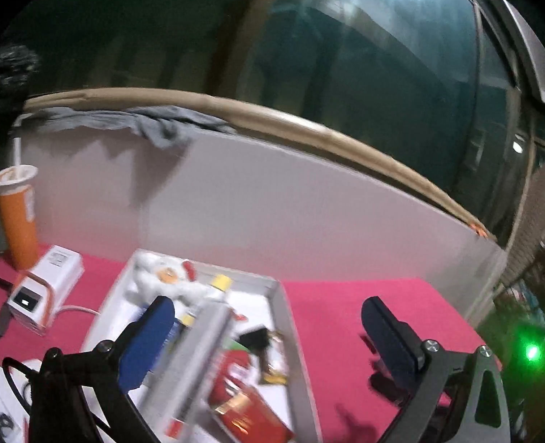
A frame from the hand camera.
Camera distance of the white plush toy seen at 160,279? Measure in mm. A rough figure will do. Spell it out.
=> Two hundred fifty-seven millimetres
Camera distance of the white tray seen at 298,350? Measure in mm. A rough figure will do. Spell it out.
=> Two hundred fifty-three millimetres
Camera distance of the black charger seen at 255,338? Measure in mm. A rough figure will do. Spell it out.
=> Two hundred fifty-seven millimetres
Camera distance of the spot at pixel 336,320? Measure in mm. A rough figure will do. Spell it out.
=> Three hundred seventy-five millimetres
